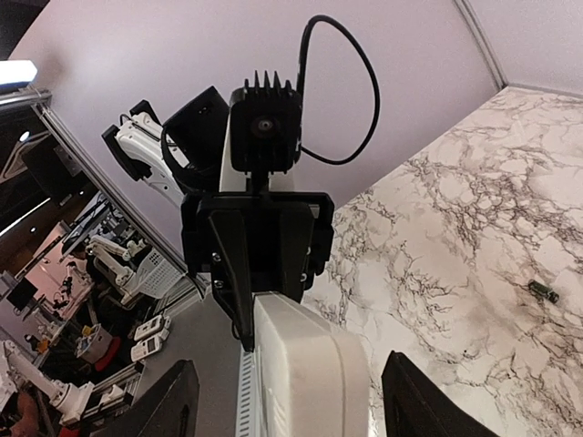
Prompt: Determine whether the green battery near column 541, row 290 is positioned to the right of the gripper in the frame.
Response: Yes.

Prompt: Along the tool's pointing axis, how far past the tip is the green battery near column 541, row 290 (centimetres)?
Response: 13.0 centimetres.

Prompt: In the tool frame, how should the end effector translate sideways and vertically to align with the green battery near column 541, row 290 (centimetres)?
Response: 27.7 centimetres to the right; 9.8 centimetres down.

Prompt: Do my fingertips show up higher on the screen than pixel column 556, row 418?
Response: Yes.

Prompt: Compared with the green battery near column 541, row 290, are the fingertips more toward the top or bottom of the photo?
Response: Bottom.

